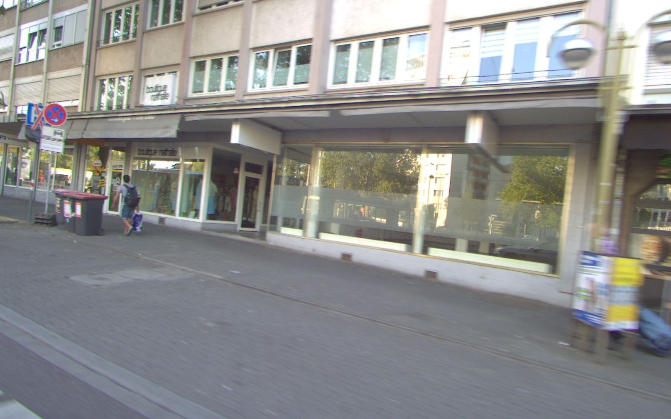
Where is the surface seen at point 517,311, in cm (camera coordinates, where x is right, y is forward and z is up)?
(328, 728, -176)

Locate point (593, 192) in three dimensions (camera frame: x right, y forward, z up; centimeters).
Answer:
(508, 802, 32)

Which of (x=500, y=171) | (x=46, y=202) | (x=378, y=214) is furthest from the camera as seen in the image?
(x=46, y=202)

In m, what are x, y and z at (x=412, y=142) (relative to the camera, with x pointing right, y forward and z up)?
(1.89, 10.07, 1.57)

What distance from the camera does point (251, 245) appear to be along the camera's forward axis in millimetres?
11974

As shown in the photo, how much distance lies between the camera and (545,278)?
8.37 metres

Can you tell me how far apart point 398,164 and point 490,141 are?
205 inches

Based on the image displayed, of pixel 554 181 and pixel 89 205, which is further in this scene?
pixel 554 181

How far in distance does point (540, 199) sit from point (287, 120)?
15732 mm

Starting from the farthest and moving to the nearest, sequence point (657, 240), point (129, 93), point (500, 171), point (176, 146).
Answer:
point (129, 93), point (176, 146), point (500, 171), point (657, 240)

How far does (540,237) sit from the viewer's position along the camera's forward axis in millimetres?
8448

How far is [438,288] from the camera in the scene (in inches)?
339

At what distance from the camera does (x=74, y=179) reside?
18449 millimetres

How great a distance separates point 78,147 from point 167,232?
862 centimetres

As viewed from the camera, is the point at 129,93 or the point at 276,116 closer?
the point at 276,116

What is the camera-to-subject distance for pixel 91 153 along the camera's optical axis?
18.3 m

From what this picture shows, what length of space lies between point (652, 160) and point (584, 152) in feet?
3.63

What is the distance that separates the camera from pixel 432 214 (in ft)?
32.0

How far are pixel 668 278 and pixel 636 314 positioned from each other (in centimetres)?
202

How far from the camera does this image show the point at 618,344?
5.56m

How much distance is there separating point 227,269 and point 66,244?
451 cm

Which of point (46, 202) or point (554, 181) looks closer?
point (554, 181)

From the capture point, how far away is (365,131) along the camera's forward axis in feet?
35.4
